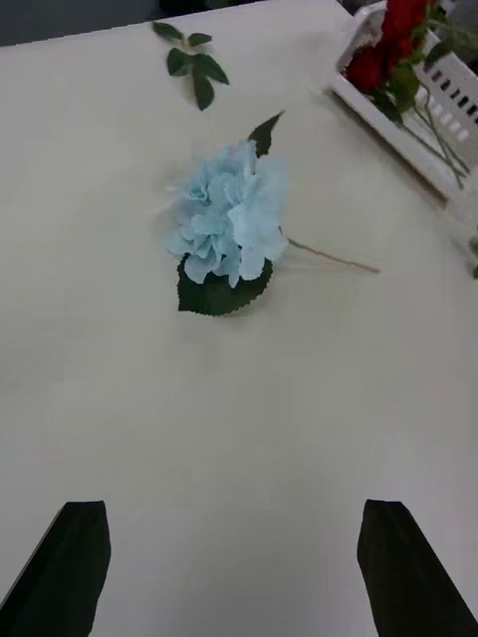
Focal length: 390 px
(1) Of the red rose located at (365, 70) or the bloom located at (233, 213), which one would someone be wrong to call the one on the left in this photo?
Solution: the red rose
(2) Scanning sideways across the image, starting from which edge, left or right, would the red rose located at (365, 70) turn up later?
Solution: left
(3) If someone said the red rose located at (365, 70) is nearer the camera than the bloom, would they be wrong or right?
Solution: wrong
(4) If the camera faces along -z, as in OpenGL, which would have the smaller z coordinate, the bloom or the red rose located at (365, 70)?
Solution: the red rose
